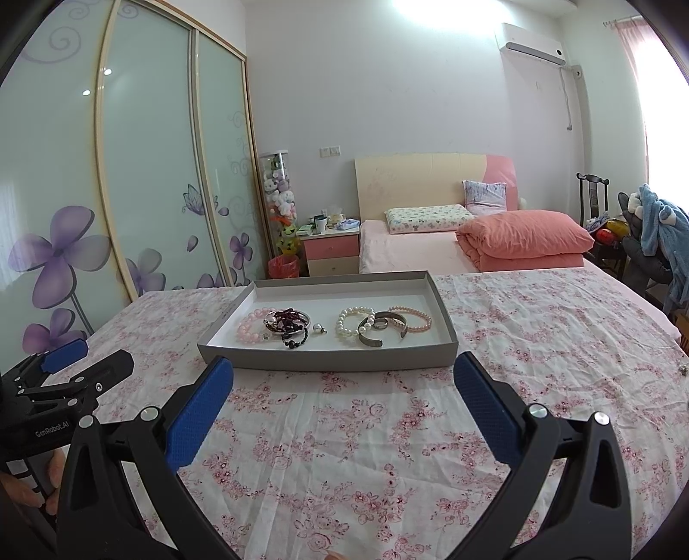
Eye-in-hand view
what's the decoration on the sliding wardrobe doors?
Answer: purple flowers
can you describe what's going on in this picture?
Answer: a gripper with blue pads is facing a shallow grey tray of bracelets and other jewelry, set on a pink and white floral cloth. behind it is a bedroom with a bed, a folded pink quilt, a small nightstand and a wardrobe with frosted doors. an air conditioner is mounted high on the wall and a chair on the right is piled with clothes.
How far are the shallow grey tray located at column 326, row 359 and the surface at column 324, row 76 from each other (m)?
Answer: 2.43
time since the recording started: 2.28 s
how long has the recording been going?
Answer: it's been going for 2.28 s.
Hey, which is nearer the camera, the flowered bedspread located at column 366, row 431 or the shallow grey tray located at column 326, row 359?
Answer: flowered bedspread
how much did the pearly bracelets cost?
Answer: can't tell from the photo
